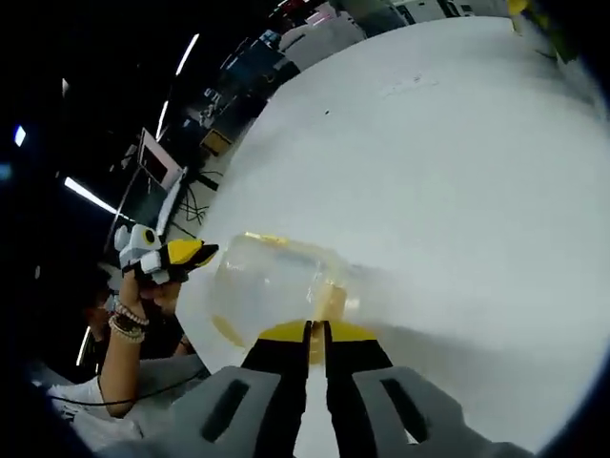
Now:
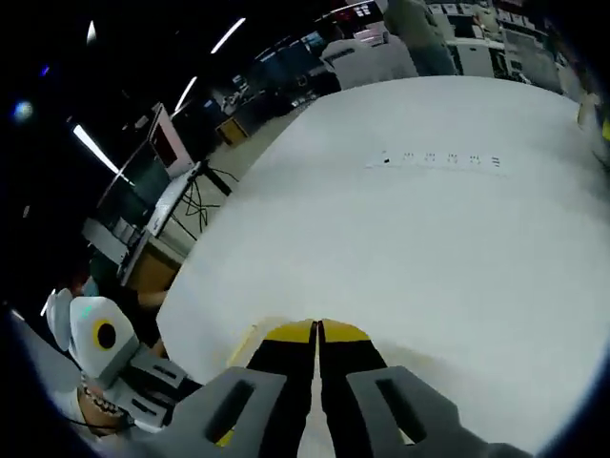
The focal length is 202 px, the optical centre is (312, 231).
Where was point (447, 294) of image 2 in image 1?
[380, 184]
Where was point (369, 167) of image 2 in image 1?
[315, 123]
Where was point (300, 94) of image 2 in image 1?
[271, 90]
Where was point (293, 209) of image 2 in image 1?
[264, 174]
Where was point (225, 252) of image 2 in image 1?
[220, 228]
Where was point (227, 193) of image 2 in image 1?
[216, 188]
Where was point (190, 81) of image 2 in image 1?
[163, 106]
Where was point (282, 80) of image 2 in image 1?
[251, 82]
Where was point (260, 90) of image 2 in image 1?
[232, 96]
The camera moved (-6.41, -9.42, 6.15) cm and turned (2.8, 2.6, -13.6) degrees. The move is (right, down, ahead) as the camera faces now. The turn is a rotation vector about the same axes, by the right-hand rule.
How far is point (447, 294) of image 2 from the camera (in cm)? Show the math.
Same point in image 1: (380, 184)
Lens distortion: too large to triangulate
Depth ≈ 17.5 cm
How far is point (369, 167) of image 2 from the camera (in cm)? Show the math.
Same point in image 1: (315, 123)
Lens distortion: too large to triangulate
Depth ≈ 35.8 cm
